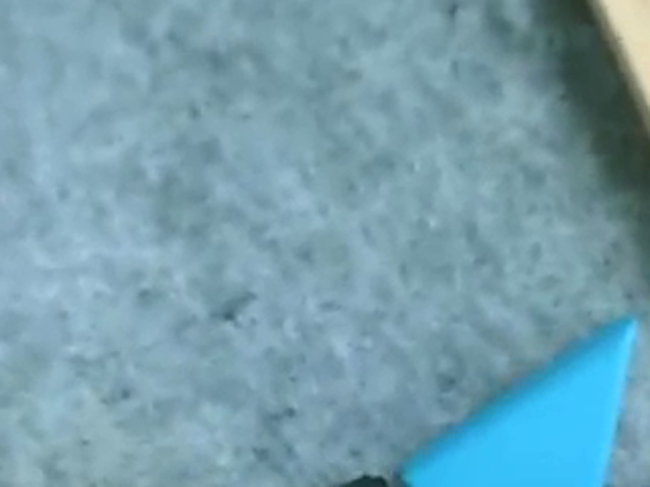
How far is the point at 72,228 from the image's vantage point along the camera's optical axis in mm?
119

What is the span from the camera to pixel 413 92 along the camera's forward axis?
11.0 centimetres

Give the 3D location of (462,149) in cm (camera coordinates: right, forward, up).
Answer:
(1.6, 11.0, 1.1)

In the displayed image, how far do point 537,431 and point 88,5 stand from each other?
0.241 ft

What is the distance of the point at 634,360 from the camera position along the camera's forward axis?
109mm

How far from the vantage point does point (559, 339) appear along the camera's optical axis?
0.11 m

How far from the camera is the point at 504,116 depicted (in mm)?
109

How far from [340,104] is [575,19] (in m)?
0.03

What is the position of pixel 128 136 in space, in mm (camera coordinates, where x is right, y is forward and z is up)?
(-23, 117, 13)

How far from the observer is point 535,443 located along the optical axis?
0.11m

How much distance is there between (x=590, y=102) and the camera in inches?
4.21

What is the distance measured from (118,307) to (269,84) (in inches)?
1.33

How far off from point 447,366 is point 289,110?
0.04m

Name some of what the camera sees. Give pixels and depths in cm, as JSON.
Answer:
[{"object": "blue triangle", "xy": [529, 483], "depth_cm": 10.7}]

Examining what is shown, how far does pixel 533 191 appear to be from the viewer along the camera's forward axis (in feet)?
0.36
